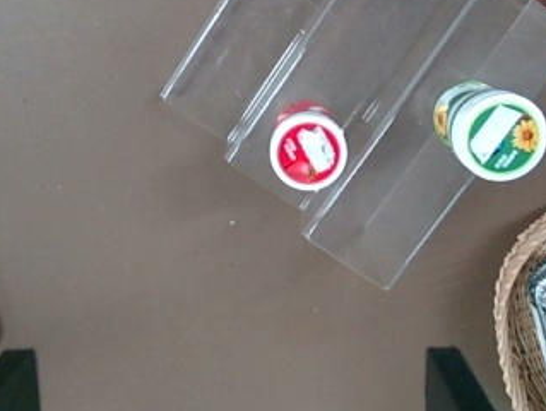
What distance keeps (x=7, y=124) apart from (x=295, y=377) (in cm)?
35.8

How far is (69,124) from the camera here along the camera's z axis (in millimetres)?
610

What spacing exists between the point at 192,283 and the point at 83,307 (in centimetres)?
10.7

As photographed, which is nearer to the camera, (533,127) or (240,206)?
(533,127)

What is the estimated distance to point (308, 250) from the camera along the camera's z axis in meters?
0.639

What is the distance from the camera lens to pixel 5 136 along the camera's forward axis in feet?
2.021

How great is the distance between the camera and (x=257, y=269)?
0.645m

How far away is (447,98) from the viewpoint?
1.493ft

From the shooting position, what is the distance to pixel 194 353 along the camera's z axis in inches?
26.43

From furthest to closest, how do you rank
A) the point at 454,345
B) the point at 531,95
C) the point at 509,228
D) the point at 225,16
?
1. the point at 454,345
2. the point at 509,228
3. the point at 225,16
4. the point at 531,95

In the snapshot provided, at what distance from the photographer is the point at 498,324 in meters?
0.615

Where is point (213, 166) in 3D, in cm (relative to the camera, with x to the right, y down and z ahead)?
(-5.4, -3.5, 61.8)

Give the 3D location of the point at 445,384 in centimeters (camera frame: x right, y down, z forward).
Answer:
(3.1, 3.2, 12.8)

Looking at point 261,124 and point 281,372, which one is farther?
point 281,372

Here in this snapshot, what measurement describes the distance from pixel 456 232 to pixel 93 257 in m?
0.338

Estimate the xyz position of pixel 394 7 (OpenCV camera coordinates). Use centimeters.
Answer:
(10.6, -17.2, 57.4)

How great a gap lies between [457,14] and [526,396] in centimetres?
34.7

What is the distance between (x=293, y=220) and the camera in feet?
2.076

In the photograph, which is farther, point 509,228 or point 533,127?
point 509,228

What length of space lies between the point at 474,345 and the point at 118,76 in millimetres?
425

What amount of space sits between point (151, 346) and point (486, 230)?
0.334m

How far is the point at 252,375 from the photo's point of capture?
67.6 cm

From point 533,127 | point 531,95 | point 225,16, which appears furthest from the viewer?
point 225,16
